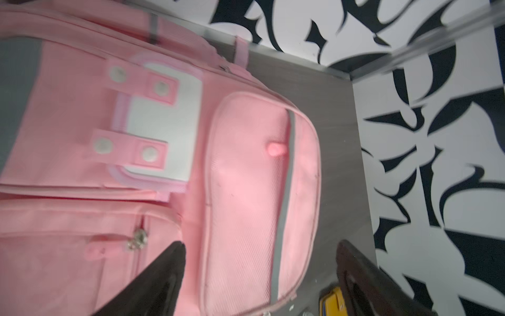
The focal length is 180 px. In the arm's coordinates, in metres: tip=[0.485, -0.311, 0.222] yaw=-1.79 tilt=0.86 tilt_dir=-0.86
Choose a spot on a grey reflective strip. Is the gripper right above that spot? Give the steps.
Grey reflective strip: pixel (281, 223)
Going straight down, the gripper lands at: (195, 222)
Gap right in the picture ≈ 0.093 m
Gap up in the picture ≈ -0.007 m
Picture right, in the arm's axes = (cos(yaw), sin(yaw)) = (cos(-1.79), sin(-1.79)) = (-0.217, -0.976)
Picture up, in the arm's axes = (-sin(yaw), cos(yaw)) = (0.976, -0.217)
Move = gap right × picture right + gap up × picture up = 0.093 × (-0.217, -0.976) + (-0.007) × (0.976, -0.217) = (-0.027, -0.089) m
Target = tip + move = (0.485, -0.311) + (-0.027, -0.089) = (0.458, -0.400) m
Distance to move = √((-0.027)² + (-0.089)²) = 0.093 m
Lined up (within 0.02 m)? 0.093 ≥ 0.02, so no
